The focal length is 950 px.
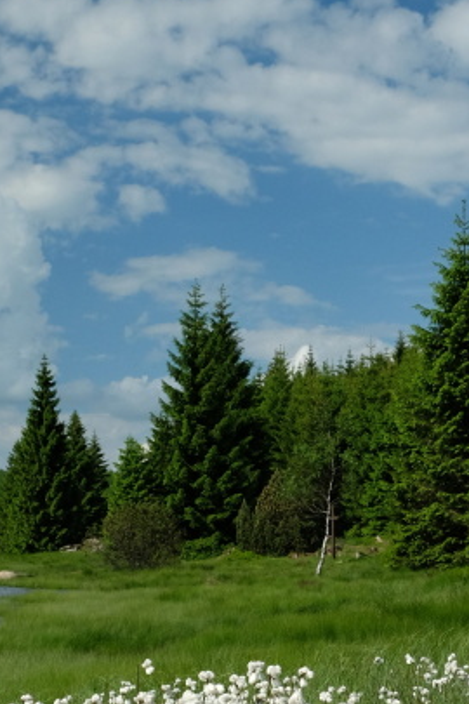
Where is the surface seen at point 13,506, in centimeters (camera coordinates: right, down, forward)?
(-1478, 1042, 6445)

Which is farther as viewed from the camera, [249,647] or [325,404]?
[325,404]

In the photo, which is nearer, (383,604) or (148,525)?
(383,604)

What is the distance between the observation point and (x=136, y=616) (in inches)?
800

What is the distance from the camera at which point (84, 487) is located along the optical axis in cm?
6496

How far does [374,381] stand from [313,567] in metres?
25.8

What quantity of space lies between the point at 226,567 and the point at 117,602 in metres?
10.7

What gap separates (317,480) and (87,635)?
923 inches

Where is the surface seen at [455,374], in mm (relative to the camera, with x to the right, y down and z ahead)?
(7489, 755, 31987)

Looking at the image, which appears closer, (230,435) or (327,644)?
(327,644)

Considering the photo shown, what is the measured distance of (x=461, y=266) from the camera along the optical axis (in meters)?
33.1

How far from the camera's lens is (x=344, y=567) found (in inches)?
1314

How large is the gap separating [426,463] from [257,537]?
12966mm

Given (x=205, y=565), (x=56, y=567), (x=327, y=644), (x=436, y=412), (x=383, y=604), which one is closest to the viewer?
(x=327, y=644)

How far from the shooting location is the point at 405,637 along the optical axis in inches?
466

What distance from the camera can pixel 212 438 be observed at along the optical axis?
49.6 m

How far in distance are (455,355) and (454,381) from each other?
0.97 meters

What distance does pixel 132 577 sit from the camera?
1428 inches

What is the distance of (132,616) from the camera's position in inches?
802

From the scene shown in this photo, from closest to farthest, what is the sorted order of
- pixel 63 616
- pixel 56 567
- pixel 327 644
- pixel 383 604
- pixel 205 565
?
pixel 327 644 → pixel 383 604 → pixel 63 616 → pixel 205 565 → pixel 56 567

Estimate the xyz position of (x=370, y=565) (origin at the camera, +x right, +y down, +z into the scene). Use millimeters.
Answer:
(4944, 7758, 33788)

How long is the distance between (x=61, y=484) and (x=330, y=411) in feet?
92.5

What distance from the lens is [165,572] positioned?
1480 inches
